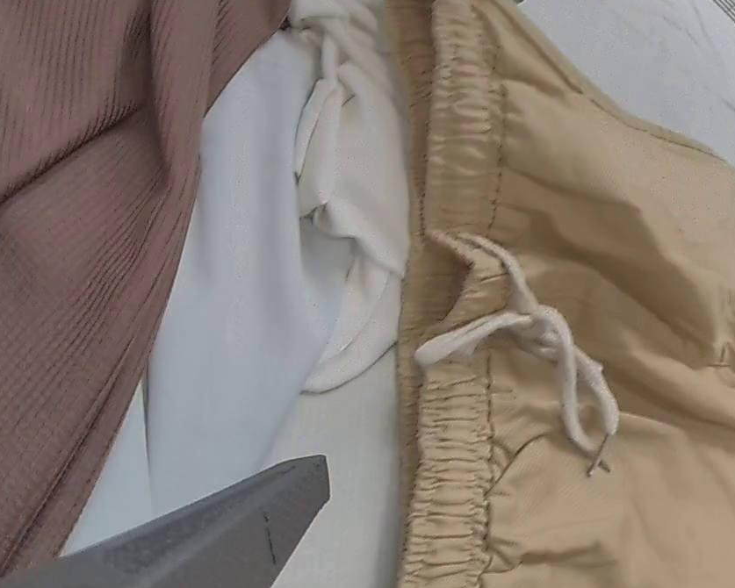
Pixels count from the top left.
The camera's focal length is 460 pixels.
distance from camera to the spot at [625, 527] - 187 mm
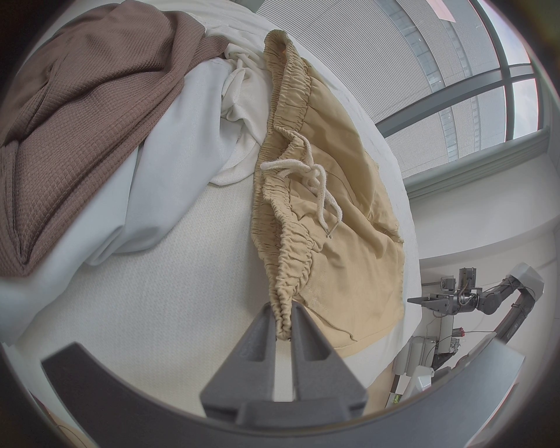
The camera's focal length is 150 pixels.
distance from camera to the spot at [291, 257] - 85 mm
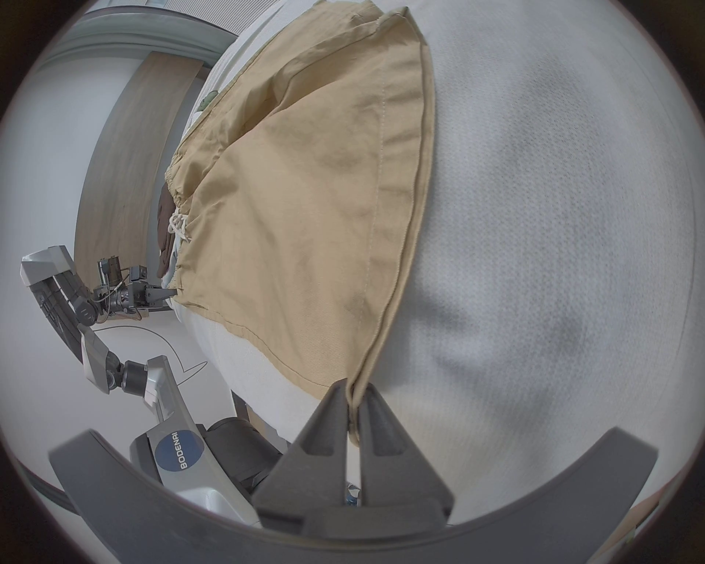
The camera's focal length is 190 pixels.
distance from camera to the spot at [413, 333] - 85 mm
